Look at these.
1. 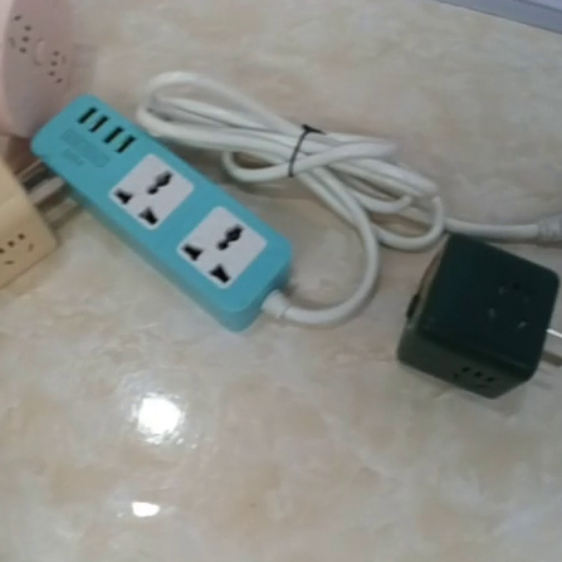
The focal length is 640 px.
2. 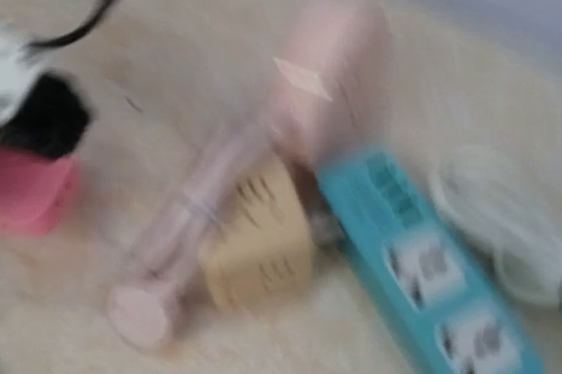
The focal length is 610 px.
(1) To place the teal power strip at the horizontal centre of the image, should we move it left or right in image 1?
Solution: Right
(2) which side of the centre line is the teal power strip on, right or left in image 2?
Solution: Right
